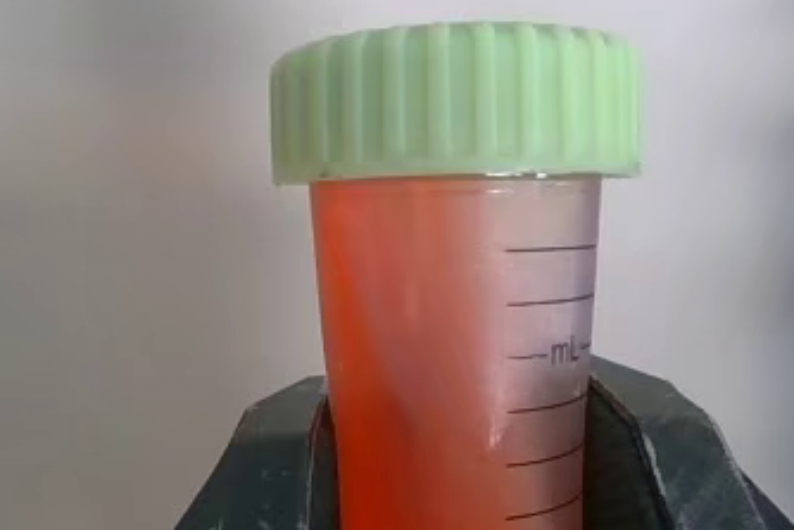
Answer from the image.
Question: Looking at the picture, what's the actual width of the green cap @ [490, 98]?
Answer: 12 millimetres

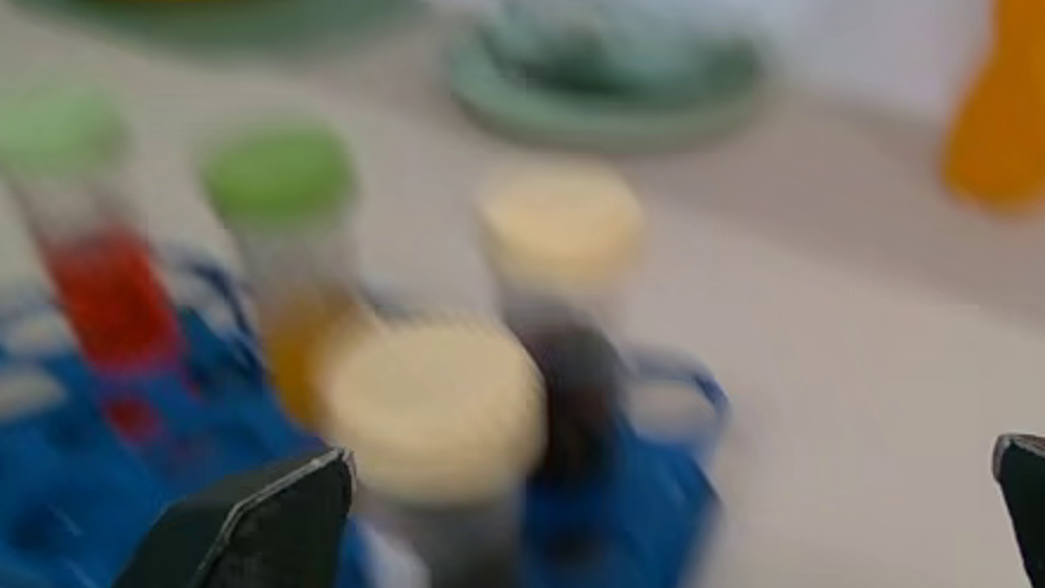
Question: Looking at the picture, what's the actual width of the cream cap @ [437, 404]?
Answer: 35 millimetres

